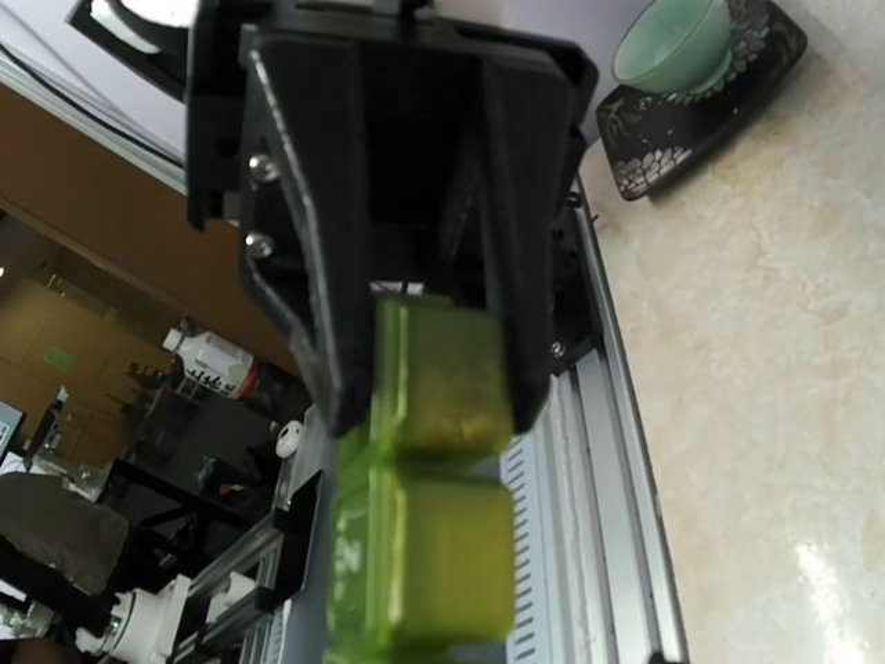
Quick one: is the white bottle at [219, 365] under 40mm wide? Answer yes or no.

no

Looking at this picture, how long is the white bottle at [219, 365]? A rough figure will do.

138mm

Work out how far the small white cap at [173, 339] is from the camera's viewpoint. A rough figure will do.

961mm

